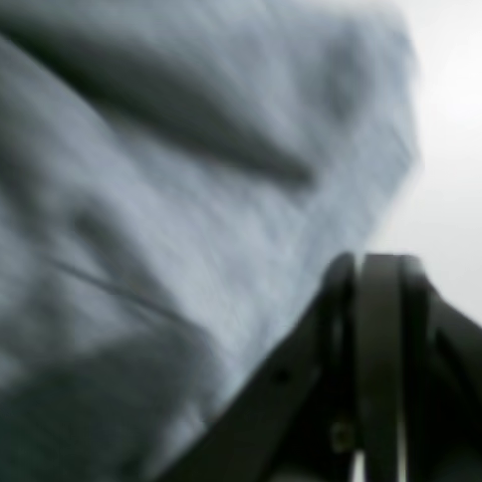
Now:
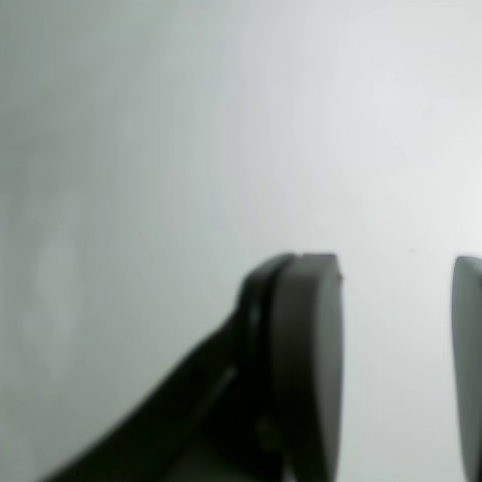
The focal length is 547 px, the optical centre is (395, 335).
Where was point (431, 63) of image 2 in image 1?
out of view
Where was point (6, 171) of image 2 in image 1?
out of view
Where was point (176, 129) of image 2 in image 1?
out of view
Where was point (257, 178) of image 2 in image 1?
out of view
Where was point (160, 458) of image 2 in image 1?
on the gripper
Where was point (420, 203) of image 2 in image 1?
out of view
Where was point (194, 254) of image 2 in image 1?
out of view
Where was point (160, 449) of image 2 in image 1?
on the gripper
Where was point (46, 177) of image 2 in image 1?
out of view
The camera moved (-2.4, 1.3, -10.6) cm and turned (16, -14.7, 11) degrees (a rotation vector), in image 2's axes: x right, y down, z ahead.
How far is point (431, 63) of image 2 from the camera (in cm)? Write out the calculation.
Same point in image 1: out of view, so can't triangulate
Depth by eye ~ 30.1 cm
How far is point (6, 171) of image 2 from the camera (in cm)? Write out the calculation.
Same point in image 1: out of view, so can't triangulate
Depth by eye ~ 24.2 cm
